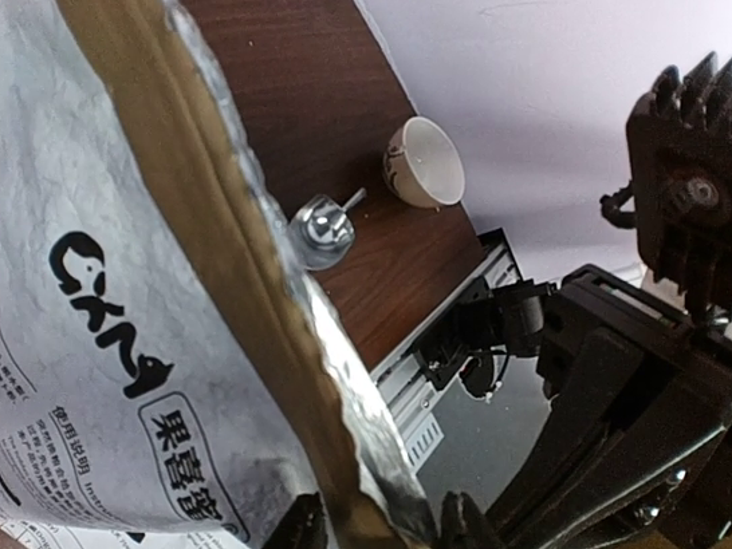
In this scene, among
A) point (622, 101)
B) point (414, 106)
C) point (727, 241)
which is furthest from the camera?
point (414, 106)

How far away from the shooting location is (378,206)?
0.538 meters

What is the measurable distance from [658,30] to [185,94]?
25.12 inches

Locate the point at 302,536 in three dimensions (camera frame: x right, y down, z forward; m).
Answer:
(-0.012, 0.049, 0.074)

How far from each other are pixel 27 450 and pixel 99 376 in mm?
39

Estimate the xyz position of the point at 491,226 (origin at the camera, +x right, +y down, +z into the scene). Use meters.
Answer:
(0.209, -0.080, 0.732)

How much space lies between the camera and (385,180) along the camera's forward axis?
1.832 ft

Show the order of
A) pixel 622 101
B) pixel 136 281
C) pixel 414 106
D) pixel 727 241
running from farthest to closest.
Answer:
1. pixel 414 106
2. pixel 622 101
3. pixel 136 281
4. pixel 727 241

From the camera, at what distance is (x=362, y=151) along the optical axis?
543 millimetres

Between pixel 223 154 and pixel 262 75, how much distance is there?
44.0 centimetres

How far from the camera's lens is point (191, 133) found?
78 millimetres

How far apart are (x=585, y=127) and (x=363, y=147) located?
323mm

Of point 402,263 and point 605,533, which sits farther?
point 402,263

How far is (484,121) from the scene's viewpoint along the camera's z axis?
2.170ft

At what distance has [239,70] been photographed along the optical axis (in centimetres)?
44.0

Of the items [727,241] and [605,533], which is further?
[605,533]

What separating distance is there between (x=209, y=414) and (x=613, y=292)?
0.397ft

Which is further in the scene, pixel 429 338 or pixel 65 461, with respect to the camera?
pixel 429 338

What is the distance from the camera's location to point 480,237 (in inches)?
29.00

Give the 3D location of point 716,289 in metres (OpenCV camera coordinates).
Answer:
(0.077, 0.003, 0.078)

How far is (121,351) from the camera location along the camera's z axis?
92mm

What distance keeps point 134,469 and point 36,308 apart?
46 millimetres

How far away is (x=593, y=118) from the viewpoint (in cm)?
56.2
